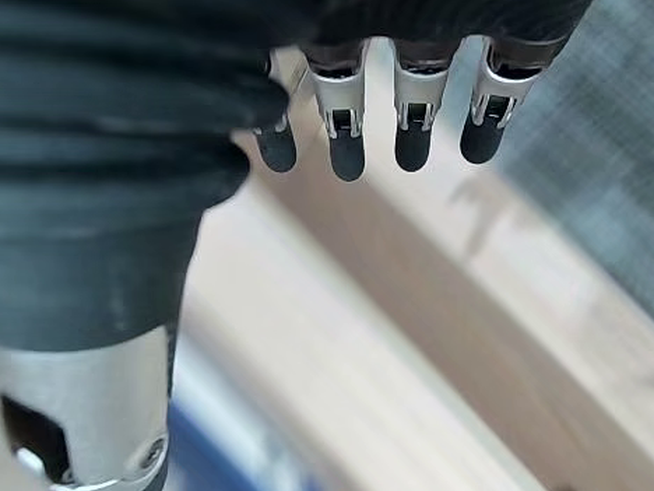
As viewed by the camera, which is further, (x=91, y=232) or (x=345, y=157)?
(x=345, y=157)

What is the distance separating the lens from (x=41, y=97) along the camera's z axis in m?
0.044

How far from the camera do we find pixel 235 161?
0.065 meters

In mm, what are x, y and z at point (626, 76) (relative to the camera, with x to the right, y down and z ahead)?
(344, -194, 511)

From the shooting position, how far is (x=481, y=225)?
0.575 m

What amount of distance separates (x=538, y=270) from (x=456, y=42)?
1.668ft

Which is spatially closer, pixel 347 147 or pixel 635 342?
pixel 347 147

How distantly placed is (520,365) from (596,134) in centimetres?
31.6

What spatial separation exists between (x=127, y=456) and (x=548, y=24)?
4.19 inches

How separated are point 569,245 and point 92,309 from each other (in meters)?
0.577

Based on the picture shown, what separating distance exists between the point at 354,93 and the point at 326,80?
14mm

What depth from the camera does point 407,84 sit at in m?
0.143

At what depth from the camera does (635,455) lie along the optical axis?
57.2cm

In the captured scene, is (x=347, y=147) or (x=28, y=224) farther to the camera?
(x=347, y=147)

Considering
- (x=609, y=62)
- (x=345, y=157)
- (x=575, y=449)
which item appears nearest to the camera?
(x=345, y=157)

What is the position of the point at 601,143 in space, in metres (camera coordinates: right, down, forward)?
(0.335, -0.124, 0.542)

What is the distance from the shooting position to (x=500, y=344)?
61.4cm

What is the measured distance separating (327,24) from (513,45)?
0.049 m

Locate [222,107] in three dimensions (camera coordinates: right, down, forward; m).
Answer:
(-0.014, -0.018, 0.058)

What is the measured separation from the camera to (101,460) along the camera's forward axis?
0.070 meters

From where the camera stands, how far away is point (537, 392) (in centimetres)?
61.1

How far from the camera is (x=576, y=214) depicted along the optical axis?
1.884 ft

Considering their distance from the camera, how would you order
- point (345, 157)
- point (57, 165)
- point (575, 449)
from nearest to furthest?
1. point (57, 165)
2. point (345, 157)
3. point (575, 449)
